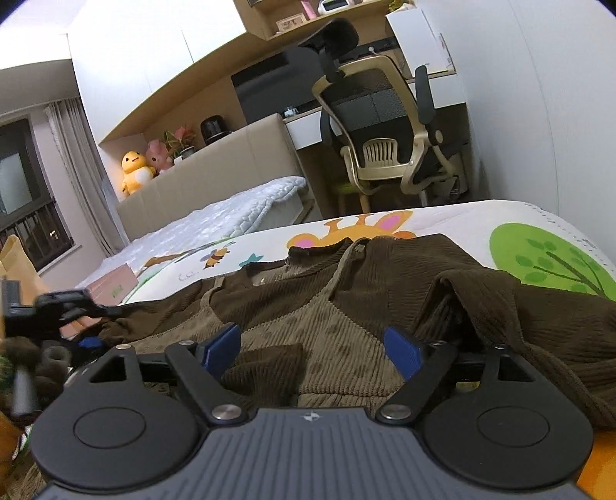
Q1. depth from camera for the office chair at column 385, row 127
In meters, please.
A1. About 1.176 m

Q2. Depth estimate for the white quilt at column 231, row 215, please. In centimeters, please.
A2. About 93.6 cm

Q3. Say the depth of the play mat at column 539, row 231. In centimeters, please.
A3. About 23.8 cm

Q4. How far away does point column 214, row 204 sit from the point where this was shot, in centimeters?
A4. About 149.5 cm

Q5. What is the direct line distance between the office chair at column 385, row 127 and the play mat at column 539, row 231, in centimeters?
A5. About 110.3 cm

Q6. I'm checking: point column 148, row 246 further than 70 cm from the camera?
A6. Yes

